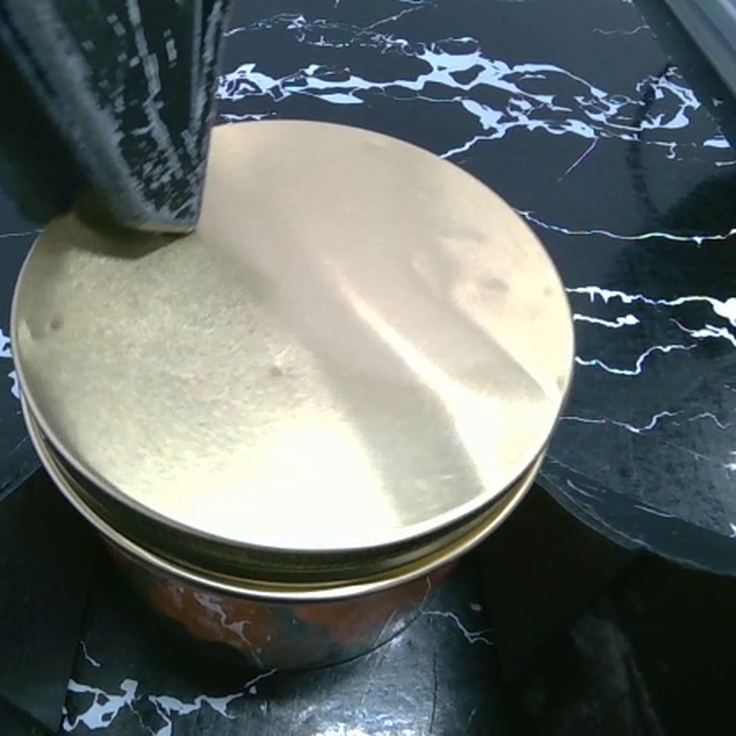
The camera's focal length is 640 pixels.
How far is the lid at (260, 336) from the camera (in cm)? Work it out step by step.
Physical span ~ 7.9 cm
Edge pixels: (13, 336), (573, 336)
Span in pixels = 573 - 13 = 560 px
Distance = focal length * physical span / span in pixels = 640 * 7.9 / 560 = 9.0 cm
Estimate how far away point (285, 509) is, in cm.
7.6
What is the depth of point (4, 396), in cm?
16.1
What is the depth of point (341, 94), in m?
0.24
